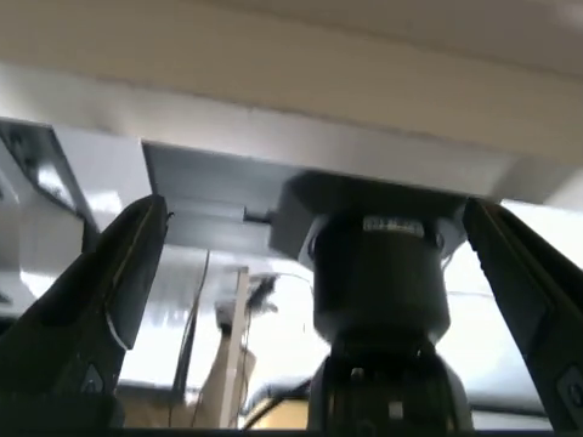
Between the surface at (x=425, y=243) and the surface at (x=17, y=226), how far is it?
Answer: 31.0 cm.
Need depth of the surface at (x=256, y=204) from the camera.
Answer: 27.0 cm.
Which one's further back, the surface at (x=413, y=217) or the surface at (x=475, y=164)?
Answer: The surface at (x=413, y=217).
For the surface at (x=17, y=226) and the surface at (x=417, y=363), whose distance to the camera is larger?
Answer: The surface at (x=17, y=226).
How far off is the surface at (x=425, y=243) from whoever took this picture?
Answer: 24.9 cm.
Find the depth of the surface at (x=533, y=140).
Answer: 9.8 cm.
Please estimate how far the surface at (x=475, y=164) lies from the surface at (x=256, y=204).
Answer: 18.5 cm.
